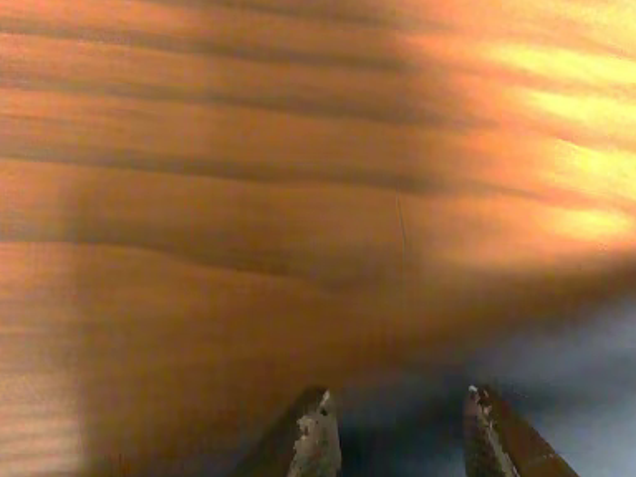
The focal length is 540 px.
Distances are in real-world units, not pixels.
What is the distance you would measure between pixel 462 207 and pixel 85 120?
7.8cm

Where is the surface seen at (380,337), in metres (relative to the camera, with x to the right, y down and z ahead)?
(0.014, 0.021, 0.115)

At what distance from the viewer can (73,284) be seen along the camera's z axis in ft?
0.362

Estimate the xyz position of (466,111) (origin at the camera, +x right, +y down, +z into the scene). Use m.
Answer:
(0.033, -0.028, 0.116)

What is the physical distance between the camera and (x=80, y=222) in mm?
110

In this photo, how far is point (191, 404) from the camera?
11.2 cm

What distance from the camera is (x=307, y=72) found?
4.45 inches

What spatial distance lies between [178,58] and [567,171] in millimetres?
88

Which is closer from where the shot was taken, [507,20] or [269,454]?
[269,454]

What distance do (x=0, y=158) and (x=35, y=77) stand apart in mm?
16

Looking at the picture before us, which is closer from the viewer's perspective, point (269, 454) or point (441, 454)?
point (269, 454)

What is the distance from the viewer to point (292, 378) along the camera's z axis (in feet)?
0.373

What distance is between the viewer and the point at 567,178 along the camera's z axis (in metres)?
0.119

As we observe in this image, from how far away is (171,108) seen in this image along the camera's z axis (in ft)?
0.364

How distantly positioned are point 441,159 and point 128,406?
81 mm

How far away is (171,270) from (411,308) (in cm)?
5.0

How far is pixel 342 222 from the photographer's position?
115 mm

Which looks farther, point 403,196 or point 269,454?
point 403,196

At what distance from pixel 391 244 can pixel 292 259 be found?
0.84 inches

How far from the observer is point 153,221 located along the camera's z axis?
11.1cm

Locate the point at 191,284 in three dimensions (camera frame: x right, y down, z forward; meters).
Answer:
(-0.024, 0.009, 0.112)
